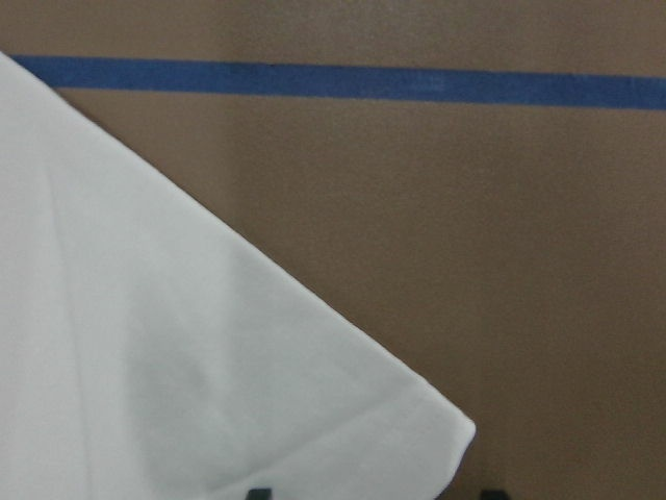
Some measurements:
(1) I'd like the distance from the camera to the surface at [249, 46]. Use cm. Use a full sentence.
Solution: Relative to the camera, the surface at [249, 46] sits at a depth of 15.0 cm.
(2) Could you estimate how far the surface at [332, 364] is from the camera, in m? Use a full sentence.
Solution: The range from the camera to the surface at [332, 364] is 0.147 m.
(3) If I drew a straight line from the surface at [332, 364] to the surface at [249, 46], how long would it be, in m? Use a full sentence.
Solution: The segment joining the surface at [332, 364] and the surface at [249, 46] has a length of 0.102 m.
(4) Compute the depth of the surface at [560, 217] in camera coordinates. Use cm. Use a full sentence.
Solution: From the lens, the surface at [560, 217] is about 14.7 cm away.
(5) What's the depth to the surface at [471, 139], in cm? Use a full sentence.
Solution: From where the picture was taken, the surface at [471, 139] is about 14.8 cm away.
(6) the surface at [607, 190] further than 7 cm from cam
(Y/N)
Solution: Y
